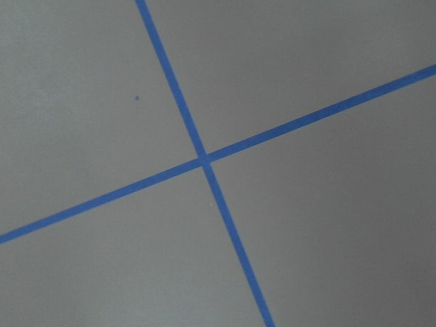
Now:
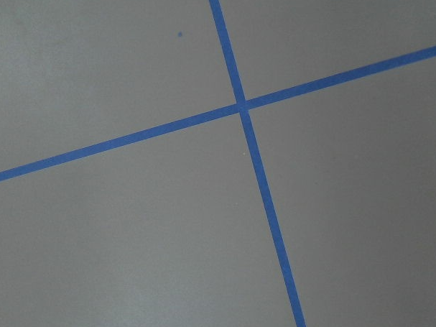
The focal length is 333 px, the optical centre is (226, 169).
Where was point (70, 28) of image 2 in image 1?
[33, 101]
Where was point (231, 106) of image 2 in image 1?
[193, 160]
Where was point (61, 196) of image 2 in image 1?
[41, 262]
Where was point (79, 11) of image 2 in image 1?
[39, 85]
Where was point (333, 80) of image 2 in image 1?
[287, 127]
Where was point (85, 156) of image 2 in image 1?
[60, 221]
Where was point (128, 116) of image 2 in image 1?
[97, 179]
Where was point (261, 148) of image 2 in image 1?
[226, 198]
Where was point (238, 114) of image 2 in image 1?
[200, 168]
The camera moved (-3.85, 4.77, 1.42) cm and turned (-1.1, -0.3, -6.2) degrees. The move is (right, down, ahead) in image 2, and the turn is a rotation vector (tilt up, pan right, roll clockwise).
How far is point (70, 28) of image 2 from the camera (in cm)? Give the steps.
Same point in image 1: (33, 101)
Lens distortion: small
Without the rotation = (33, 101) rotated by (1.1, 0.3, 6.2) degrees = (43, 74)
Parallax in y = 74 - 28 = 46 px
Pixels from centre = 74 - 169 = -95 px
Depth = (focal length · move down - pixels from centre · move ahead) / parallax = (333 · 4.77 - (-95) · 1.42) / 46 = (1588.41 - (-134.9)) / 46 = 1723.31 / 46 = 37.5 cm
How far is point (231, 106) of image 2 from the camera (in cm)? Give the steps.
Same point in image 1: (193, 160)
Lens distortion: small
Without the rotation = (193, 160) rotated by (1.1, 0.3, 6.2) degrees = (196, 150)
Parallax in y = 150 - 106 = 44 px
Pixels from centre = 150 - 169 = -19 px
Depth = (focal length · move down - pixels from centre · move ahead) / parallax = (333 · 4.77 - (-19) · 1.42) / 44 = (1588.41 - (-26.98)) / 44 = 1615.39 / 44 = 36.7 cm
